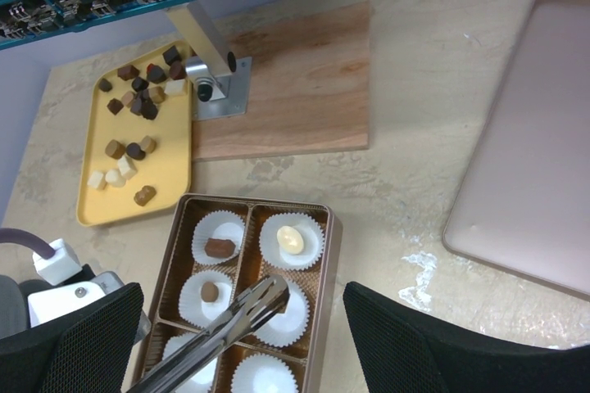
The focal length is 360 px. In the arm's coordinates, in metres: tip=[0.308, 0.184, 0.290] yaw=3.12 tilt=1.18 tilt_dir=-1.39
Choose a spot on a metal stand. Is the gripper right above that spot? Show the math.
Metal stand: pixel (217, 73)
Going straight down, the gripper lands at: (359, 325)
Offset right in the picture ≈ -0.132 m
Offset up in the picture ≈ 0.327 m
Picture right, in the arm's axes = (cos(yaw), sin(yaw)) = (cos(3.12), sin(3.12)) = (-1.000, 0.022)
Picture up, in the arm's axes = (-sin(yaw), cos(yaw)) = (-0.022, -1.000)
Move = offset right * picture right + offset up * picture up = -0.132 * (-1.000, 0.022) + 0.327 * (-0.022, -1.000) = (0.125, -0.330) m
Target = tip + move = (0.308, 0.184) + (0.125, -0.330) = (0.433, -0.146) m
Distance to move = sqrt(0.125^2 + (-0.330)^2) = 0.353 m
Lined up (within 0.02 m)? 0.353 >= 0.02, so no
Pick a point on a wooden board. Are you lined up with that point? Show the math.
Wooden board: pixel (306, 116)
Going straight down, the gripper lands at: (359, 325)
Offset right in the picture ≈ -0.031 m
Offset up in the picture ≈ 0.263 m
Picture right, in the arm's axes = (cos(yaw), sin(yaw)) = (cos(3.12), sin(3.12)) = (-1.000, 0.022)
Picture up, in the arm's axes = (-sin(yaw), cos(yaw)) = (-0.022, -1.000)
Move = offset right * picture right + offset up * picture up = -0.031 * (-1.000, 0.022) + 0.263 * (-0.022, -1.000) = (0.025, -0.264) m
Target = tip + move = (0.308, 0.184) + (0.025, -0.264) = (0.333, -0.080) m
Distance to move = sqrt(0.025^2 + (-0.264)^2) = 0.265 m
Lined up (within 0.02 m)? 0.265 >= 0.02, so no
